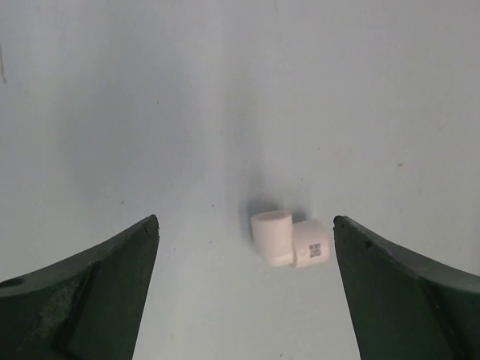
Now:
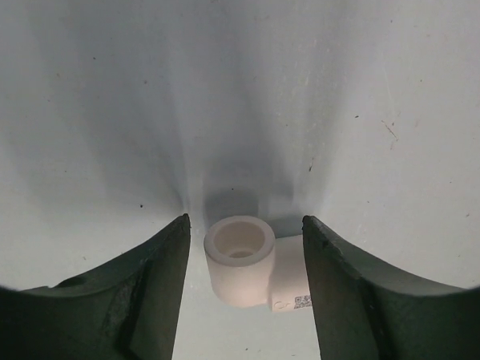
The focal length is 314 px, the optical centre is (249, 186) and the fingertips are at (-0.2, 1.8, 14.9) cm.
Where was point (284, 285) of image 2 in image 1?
[301, 237]
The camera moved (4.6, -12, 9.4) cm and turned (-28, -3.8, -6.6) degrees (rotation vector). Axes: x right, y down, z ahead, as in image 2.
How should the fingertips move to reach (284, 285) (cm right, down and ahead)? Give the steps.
Match in image 1: (301, 237)
Lens distortion: small
With the camera's turn undone = (301, 237) rotated by (28, 3.8, 6.6) degrees = (328, 87)
Shift in y = 87 − 285 = -198 px
Pixels from centre = 87 − 186 = -99 px
Depth = (focal length × move down − pixels from centre × move ahead) ÷ shift = (314 × (-12) − (-99) × 9.4) ÷ (-198) = (-3768 − (-930.6)) ÷ (-198) = -2837.4 ÷ (-198) = 14.3 cm
Right of the camera = (x − centre x) × depth ÷ focal length = (284 − 249) × 14.3 ÷ 314 = 1.6 cm
Down from the camera = (y − centre y) × depth ÷ focal length = (285 − 186) × 14.3 ÷ 314 = 4.5 cm
Offset = (right, down, depth) − fingertips = (1.6, 4.5, 14.3) − (-0.2, 1.8, 14.9) = (1.8, 2.7, -0.6) cm
Between the fingers? maybe
